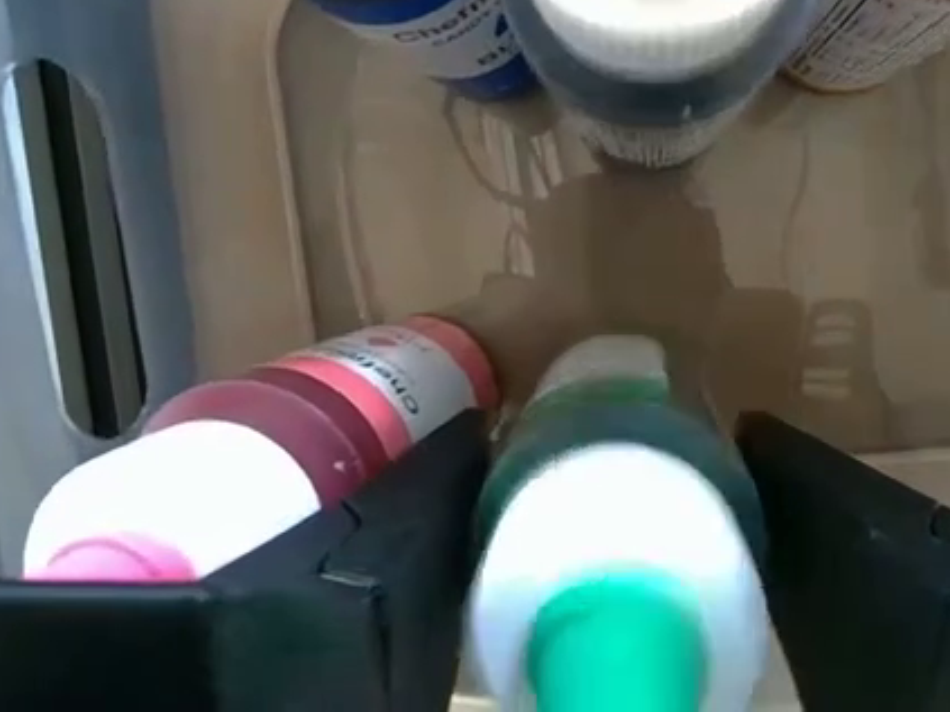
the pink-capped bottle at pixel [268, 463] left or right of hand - left
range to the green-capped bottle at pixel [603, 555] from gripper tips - 47 mm
